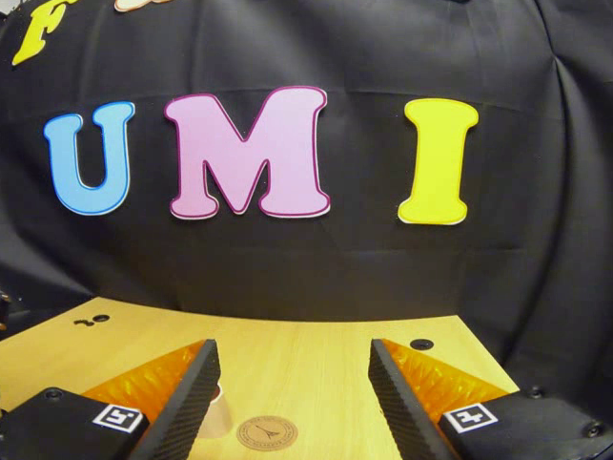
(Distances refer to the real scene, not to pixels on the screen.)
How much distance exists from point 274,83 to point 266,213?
326 mm

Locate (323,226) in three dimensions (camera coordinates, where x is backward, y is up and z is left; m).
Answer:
(-0.675, 0.008, -0.038)

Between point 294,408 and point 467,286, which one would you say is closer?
point 294,408

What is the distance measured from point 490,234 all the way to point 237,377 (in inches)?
25.91

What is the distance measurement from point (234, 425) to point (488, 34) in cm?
104.9

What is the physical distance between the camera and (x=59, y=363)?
451 millimetres

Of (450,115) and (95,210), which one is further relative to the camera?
(95,210)

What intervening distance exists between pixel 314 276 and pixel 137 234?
0.470 m

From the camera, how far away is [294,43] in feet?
1.820

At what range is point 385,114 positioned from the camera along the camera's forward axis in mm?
590

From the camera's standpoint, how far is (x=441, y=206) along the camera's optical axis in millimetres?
638

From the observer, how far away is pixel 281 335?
2.224ft

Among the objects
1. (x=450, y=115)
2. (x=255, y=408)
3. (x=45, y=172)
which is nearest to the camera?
(x=255, y=408)

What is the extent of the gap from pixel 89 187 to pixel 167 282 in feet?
1.196

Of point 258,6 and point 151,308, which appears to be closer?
point 258,6

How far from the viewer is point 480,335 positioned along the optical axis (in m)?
0.736

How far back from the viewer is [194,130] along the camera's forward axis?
0.614m

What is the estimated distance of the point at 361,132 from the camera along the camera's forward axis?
60.5cm

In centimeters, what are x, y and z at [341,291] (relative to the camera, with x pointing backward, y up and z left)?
(-72.3, -16.9, -8.6)

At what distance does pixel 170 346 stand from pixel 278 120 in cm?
62.3

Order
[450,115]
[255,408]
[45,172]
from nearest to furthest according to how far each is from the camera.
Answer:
[255,408] < [450,115] < [45,172]

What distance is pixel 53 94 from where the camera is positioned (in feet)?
1.861

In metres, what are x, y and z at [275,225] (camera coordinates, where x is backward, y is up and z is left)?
(-0.681, 0.011, 0.068)
